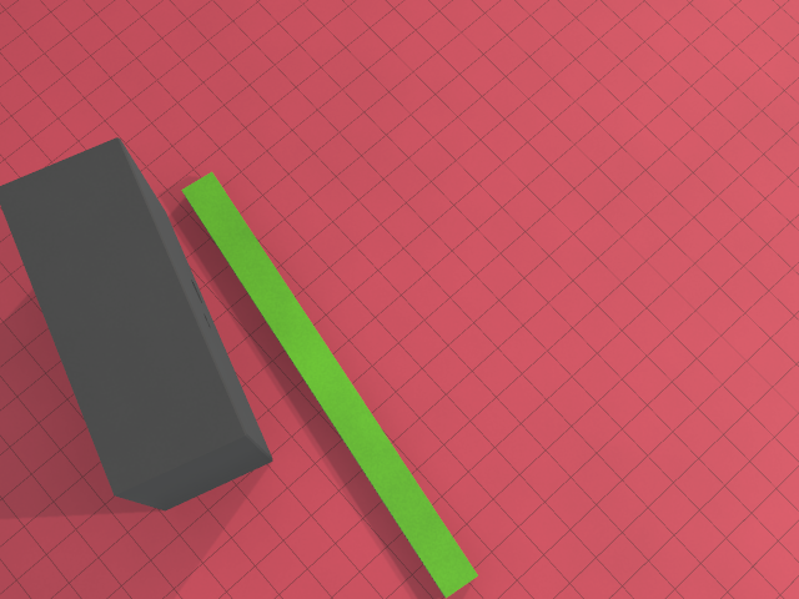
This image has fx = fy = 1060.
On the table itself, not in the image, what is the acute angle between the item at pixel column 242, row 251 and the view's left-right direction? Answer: 56 deg
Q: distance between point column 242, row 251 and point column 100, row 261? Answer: 2.5 inches
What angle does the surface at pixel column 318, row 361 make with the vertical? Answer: 90 deg
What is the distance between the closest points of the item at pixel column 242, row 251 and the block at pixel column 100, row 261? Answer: 0.3 inches
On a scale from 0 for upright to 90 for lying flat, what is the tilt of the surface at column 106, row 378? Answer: 90 deg
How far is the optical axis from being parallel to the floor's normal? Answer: 15 deg
